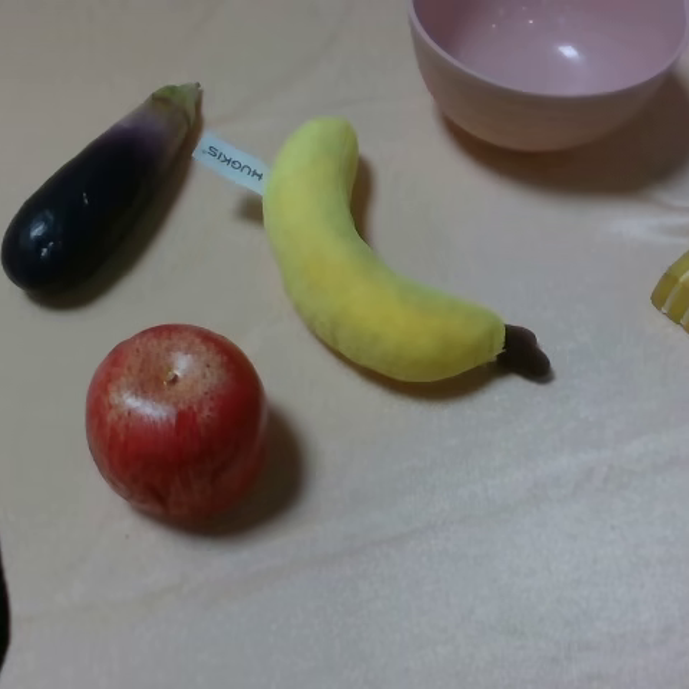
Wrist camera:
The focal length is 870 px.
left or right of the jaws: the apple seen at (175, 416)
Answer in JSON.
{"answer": "left"}

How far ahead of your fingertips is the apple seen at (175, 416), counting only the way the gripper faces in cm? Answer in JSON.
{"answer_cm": 19}

